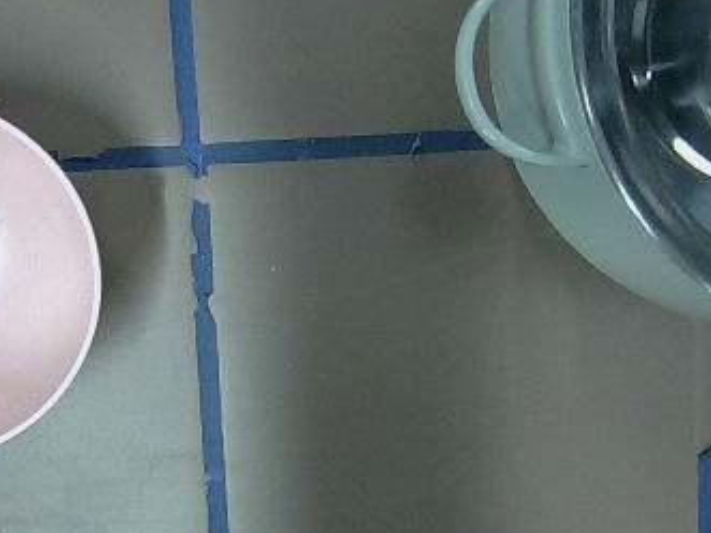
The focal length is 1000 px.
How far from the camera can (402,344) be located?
1.572 feet

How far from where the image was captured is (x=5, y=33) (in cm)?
44.7

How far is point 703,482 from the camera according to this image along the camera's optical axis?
19.66 inches

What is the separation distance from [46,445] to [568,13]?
30.7cm

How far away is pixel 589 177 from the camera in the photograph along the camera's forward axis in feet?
1.175

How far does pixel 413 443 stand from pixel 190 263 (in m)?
0.138

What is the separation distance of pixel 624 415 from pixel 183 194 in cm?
23.7

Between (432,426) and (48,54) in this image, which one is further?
(432,426)

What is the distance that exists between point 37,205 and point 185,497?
0.157 meters

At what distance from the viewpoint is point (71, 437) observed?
470 millimetres

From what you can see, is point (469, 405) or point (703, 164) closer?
point (703, 164)

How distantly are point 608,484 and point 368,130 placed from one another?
0.208 metres

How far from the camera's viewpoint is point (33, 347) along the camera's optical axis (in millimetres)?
444

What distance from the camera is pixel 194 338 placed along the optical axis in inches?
18.49

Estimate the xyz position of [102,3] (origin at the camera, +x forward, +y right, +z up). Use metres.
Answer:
(0.449, -0.116, 0.121)

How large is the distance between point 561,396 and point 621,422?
0.106 ft

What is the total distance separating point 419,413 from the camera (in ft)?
1.586

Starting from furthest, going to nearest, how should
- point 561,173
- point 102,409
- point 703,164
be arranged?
1. point 102,409
2. point 703,164
3. point 561,173

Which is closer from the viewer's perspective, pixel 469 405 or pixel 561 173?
pixel 561 173

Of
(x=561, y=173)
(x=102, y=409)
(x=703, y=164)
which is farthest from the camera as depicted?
(x=102, y=409)

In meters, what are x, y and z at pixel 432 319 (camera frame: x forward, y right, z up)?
(0.479, 0.037, -0.025)

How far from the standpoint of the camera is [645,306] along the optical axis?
0.486 meters

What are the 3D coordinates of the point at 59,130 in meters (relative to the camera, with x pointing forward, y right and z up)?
(0.454, -0.137, 0.063)
